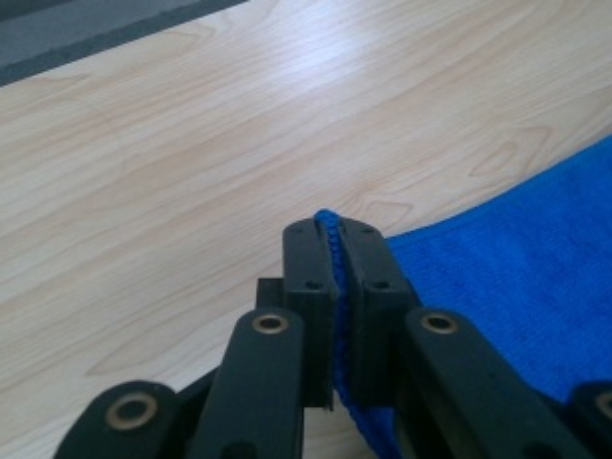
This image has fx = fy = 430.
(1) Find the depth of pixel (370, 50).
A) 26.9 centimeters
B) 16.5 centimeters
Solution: A
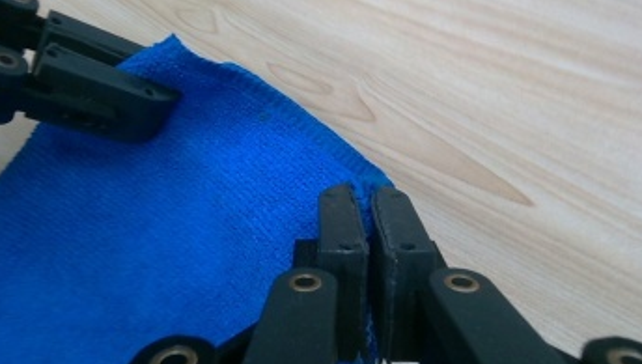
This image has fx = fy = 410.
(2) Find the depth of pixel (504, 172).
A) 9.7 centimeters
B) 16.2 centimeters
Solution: B
